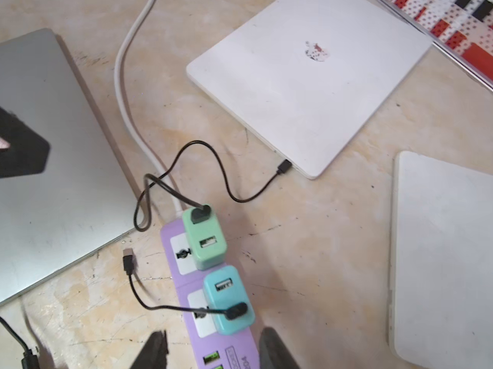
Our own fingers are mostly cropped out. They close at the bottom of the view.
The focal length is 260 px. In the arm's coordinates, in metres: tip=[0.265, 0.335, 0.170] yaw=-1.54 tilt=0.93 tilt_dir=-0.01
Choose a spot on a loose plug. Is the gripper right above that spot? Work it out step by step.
Loose plug: pixel (129, 260)
Where the gripper would land: (203, 348)
Error right in the picture ≈ -0.074 m
Error up in the picture ≈ 0.070 m
Picture right, in the arm's axes = (cos(yaw), sin(yaw)) = (cos(-1.54), sin(-1.54)) = (0.031, -1.000)
Picture up, in the arm's axes = (-sin(yaw), cos(yaw)) = (1.000, 0.031)
Move = error right * picture right + error up * picture up = -0.074 * (0.031, -1.000) + 0.070 * (1.000, 0.031) = (0.068, 0.076) m
Target = tip + move = (0.265, 0.335) + (0.068, 0.076) = (0.333, 0.411) m
Length of the move = sqrt(0.068^2 + 0.076^2) = 0.102 m
Lined up (within 0.02 m)? 0.102 >= 0.02, so no
